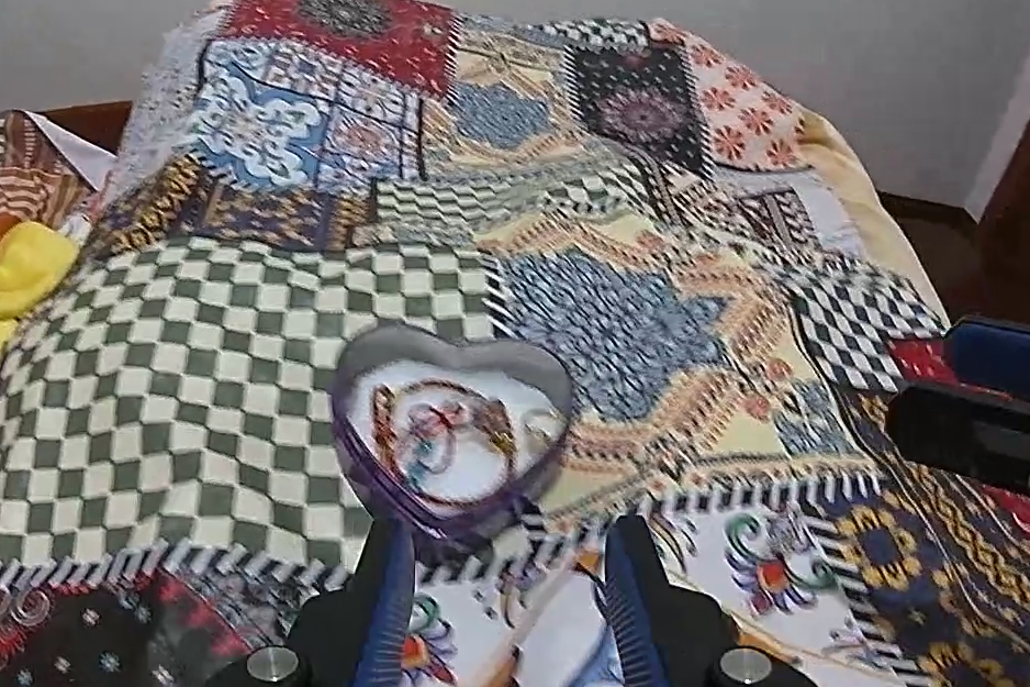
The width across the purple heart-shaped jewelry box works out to 3 inches.
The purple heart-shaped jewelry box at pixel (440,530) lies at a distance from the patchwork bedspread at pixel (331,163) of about 14 inches.
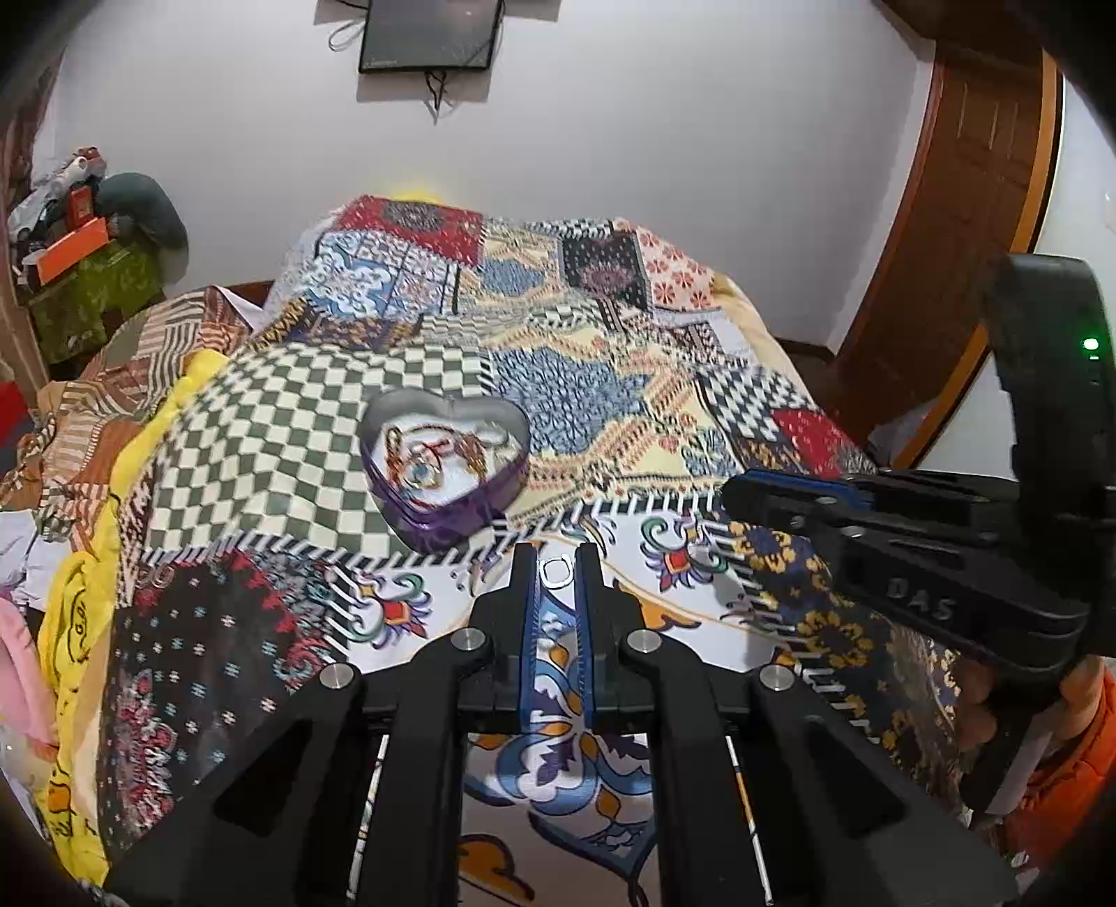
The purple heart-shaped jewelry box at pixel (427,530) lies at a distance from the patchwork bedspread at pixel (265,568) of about 3 inches.
